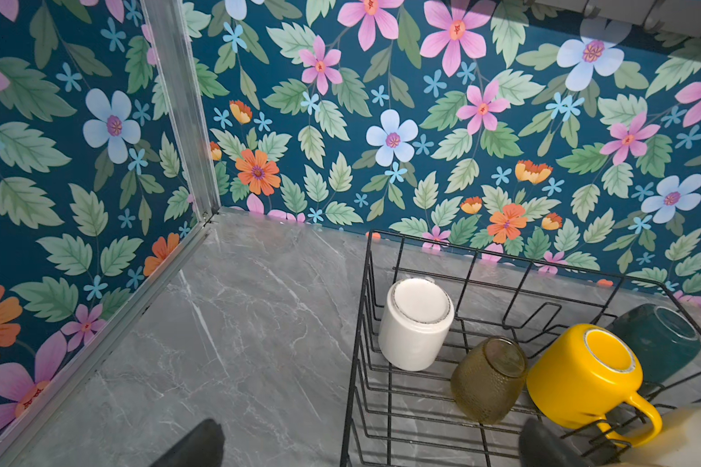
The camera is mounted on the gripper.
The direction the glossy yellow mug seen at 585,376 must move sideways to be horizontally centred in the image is left.
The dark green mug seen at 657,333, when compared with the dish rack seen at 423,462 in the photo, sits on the right.
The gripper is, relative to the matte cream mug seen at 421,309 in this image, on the left.
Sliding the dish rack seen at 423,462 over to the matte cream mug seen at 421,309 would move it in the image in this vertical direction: up.
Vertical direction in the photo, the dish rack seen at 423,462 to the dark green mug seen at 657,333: up.
